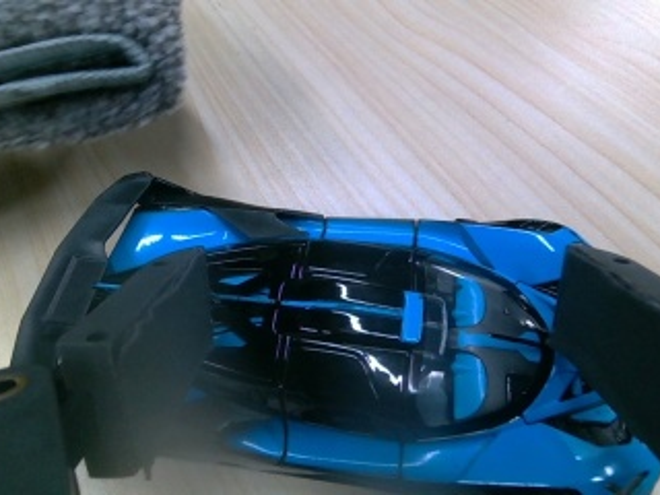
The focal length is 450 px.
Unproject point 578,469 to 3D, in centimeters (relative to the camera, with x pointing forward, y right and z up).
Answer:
(8.5, 4.8, -4.3)

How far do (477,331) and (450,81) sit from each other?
0.374ft

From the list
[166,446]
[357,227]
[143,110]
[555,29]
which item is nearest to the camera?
[166,446]

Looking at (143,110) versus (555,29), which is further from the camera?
(555,29)

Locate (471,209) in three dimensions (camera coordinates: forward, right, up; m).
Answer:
(0.145, 0.046, 0.012)

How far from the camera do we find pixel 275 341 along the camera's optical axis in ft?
0.313

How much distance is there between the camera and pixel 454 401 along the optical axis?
9.2cm

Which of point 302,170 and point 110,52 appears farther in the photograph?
point 302,170

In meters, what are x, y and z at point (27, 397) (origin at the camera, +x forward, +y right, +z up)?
(0.057, -0.038, -0.019)

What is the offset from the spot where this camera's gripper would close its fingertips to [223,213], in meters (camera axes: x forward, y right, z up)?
(0.007, -0.040, 0.015)

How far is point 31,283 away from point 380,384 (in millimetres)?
125

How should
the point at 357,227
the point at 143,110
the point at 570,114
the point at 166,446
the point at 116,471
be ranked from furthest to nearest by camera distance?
the point at 570,114 → the point at 143,110 → the point at 357,227 → the point at 166,446 → the point at 116,471

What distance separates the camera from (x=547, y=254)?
0.349ft

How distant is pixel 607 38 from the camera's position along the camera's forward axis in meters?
0.177

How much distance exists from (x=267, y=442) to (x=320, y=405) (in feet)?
0.047

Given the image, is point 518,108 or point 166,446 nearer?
point 166,446

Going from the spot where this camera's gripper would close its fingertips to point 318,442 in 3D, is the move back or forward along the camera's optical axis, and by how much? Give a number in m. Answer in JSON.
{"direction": "back", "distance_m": 0.019}

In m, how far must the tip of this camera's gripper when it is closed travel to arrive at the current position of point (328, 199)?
0.049

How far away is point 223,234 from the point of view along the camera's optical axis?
0.382ft

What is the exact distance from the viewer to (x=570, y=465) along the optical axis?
0.086 meters

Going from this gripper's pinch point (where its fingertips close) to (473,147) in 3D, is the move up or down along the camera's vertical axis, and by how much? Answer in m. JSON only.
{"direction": "up", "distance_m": 0.042}

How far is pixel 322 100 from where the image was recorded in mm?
177

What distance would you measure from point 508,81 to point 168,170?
0.134m

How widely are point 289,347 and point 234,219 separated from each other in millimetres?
40

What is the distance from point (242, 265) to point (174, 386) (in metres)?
0.039

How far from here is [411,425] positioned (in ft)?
0.297

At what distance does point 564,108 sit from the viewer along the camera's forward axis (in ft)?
0.529
